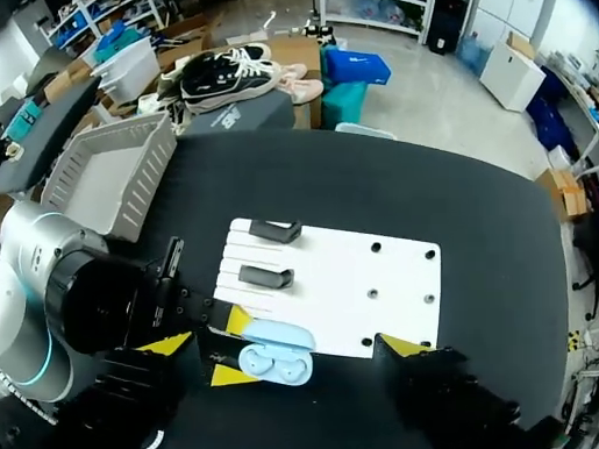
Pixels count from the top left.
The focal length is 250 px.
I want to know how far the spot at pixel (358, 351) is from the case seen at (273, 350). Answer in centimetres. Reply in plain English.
From the spot at pixel (358, 351) to the case seen at (273, 350) it is 16.2 cm.
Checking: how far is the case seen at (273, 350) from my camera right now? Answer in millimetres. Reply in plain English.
The case seen at (273, 350) is at a depth of 144 mm.
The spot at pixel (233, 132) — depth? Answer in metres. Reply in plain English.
The depth of the spot at pixel (233, 132) is 0.430 m.
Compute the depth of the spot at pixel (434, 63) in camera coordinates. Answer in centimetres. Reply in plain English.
From the viewpoint of this photo, the spot at pixel (434, 63) is 183.9 cm away.
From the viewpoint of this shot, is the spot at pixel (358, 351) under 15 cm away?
No.
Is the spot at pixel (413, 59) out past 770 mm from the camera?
Yes.
